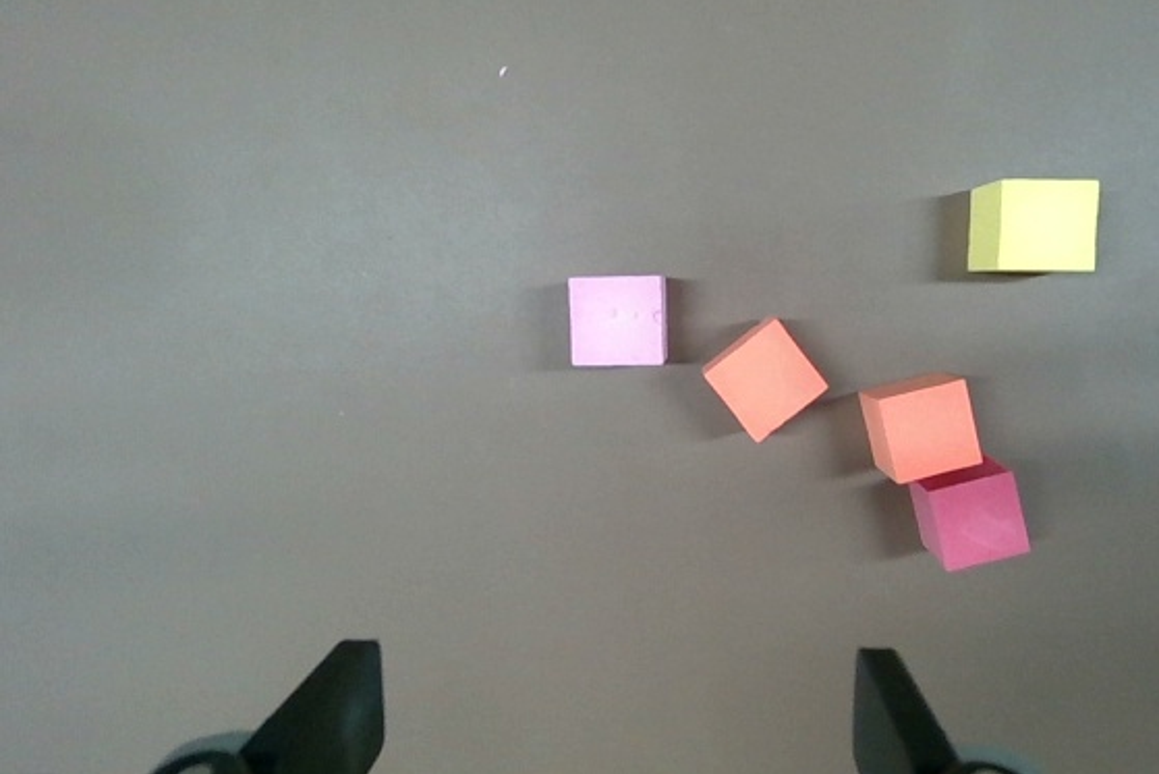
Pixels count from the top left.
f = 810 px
need width of the orange block at [761, 376]
[a] 1.9 centimeters [b] 1.0 centimeters [c] 6.1 centimeters [d] 3.4 centimeters
=> c
Do you know how wide the yellow block at [1033, 227] is?
[a] 4.4 centimeters [b] 7.9 centimeters
=> b
How far does the orange block at [761, 376] sit from the yellow block at [1033, 227]?
[a] 11.0 centimeters [b] 20.4 centimeters [c] 5.9 centimeters [d] 3.2 centimeters
=> b
